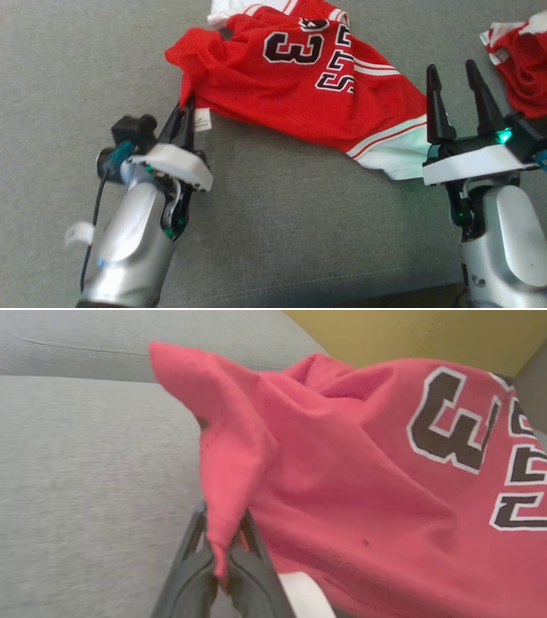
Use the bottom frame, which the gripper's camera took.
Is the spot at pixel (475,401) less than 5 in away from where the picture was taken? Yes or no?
No.
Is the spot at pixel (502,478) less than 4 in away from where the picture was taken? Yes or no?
No.
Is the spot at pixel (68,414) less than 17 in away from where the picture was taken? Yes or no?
Yes.
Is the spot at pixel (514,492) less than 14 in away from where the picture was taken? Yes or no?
Yes.
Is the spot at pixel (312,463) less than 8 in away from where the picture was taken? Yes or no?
Yes.
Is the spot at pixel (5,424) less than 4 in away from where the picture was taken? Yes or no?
No.
